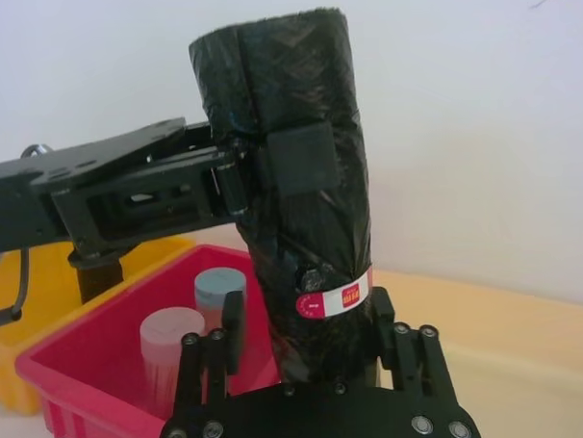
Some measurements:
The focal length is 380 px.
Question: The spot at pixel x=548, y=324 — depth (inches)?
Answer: 14.9 in

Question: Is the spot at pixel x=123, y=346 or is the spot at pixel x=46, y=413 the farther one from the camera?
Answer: The spot at pixel x=123, y=346

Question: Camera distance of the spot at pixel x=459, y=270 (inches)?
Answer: 16.9 in

